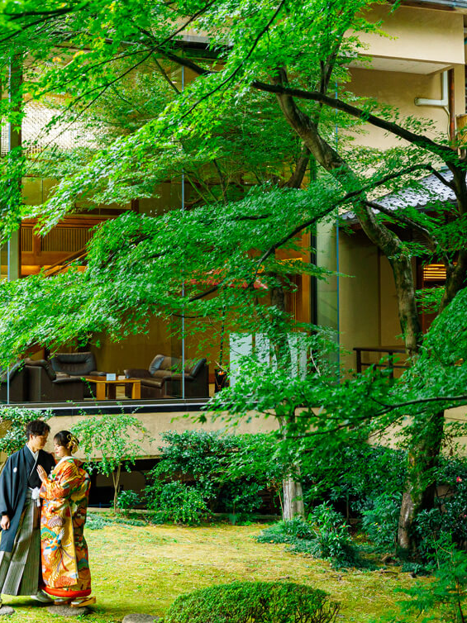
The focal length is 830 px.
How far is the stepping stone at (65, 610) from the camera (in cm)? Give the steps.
Edge pixels: (47, 610), (90, 610)
True span ≈ 34.5 cm
Apparent span = 90 − 47 = 43 px
Depth = focal length × true span / apparent span = 830 × 34.5 / 43 = 665.9 cm
